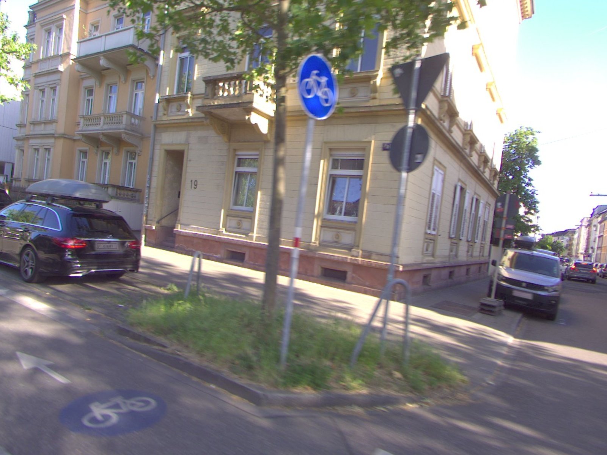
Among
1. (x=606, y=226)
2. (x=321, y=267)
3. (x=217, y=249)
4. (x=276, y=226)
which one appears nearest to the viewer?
(x=276, y=226)

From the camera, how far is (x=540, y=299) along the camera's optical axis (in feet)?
32.5

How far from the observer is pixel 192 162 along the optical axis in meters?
13.2

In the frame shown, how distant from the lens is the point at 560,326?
30.9ft

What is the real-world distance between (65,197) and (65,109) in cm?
2145

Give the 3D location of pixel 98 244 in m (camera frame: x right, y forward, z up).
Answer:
(-3.72, 6.79, -0.30)

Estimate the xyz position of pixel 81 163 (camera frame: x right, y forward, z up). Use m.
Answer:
(-14.62, 24.85, 4.06)

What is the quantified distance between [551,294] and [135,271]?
10.2 m

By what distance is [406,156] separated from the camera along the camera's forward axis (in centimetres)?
455

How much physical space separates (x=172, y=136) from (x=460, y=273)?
12515mm

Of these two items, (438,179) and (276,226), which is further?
(438,179)

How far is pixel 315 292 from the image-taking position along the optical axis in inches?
347

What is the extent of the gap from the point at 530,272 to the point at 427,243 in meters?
2.91

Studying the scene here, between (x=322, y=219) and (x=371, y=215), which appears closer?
(x=371, y=215)

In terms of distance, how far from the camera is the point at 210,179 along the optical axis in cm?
1265

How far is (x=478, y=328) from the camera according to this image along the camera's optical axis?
299 inches

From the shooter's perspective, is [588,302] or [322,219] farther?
[588,302]

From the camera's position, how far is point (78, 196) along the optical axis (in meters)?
7.01

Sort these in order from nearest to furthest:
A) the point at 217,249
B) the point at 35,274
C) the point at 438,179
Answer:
the point at 35,274
the point at 438,179
the point at 217,249

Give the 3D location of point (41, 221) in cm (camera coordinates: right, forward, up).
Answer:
(-482, 693, 11)

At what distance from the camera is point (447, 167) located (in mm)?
12016

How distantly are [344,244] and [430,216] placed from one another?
2987mm

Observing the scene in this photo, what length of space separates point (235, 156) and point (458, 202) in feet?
26.5
